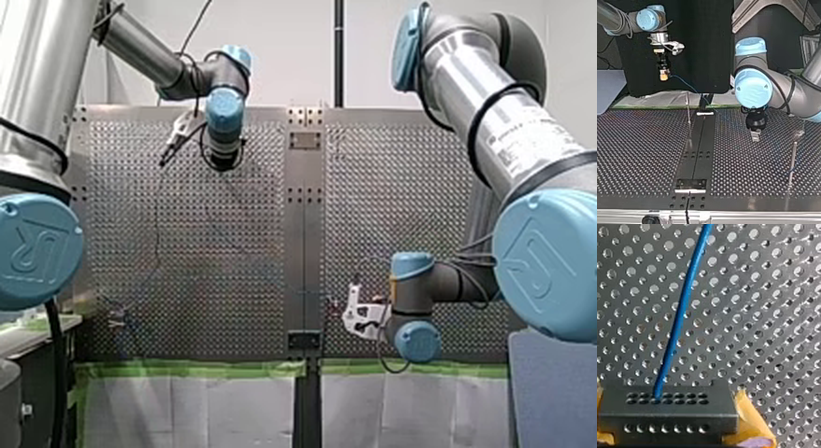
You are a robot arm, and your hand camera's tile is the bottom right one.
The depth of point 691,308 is 0.394 meters.
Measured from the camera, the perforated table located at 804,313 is 0.404 meters away.
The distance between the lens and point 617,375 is 0.415 meters.
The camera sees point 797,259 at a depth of 0.384 meters.
